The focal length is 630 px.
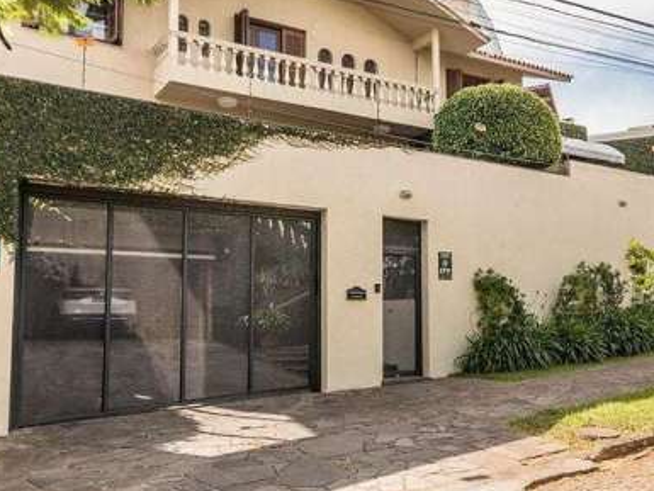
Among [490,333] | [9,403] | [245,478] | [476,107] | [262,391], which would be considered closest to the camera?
[245,478]

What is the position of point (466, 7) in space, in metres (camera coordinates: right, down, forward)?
(4.90, -8.31, 21.90)

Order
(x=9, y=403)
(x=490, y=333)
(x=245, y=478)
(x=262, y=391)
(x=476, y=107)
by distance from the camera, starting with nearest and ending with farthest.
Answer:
(x=245, y=478)
(x=9, y=403)
(x=262, y=391)
(x=490, y=333)
(x=476, y=107)

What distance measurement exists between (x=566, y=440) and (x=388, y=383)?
423 centimetres

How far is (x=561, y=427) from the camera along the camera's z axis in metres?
6.63

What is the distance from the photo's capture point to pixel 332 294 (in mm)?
9698

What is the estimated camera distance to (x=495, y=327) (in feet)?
36.1

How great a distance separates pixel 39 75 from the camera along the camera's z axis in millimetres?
12623

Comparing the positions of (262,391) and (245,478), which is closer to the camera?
(245,478)

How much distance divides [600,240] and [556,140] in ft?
7.61

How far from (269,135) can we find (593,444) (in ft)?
19.7

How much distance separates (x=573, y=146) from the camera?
640 inches

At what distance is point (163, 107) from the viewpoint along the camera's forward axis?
8.54m

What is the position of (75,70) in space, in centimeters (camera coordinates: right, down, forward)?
(-491, -344, 1307)

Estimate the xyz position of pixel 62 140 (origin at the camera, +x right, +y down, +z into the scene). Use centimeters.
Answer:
(-311, -124, 784)

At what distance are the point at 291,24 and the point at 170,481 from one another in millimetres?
12578

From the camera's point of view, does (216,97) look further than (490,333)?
Yes

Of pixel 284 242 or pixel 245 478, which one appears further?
pixel 284 242

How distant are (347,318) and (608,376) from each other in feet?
14.1

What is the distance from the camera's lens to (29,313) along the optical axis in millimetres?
7738

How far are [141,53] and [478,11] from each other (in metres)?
13.4

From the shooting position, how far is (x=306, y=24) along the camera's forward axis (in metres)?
15.9

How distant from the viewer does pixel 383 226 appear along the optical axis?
10445 mm
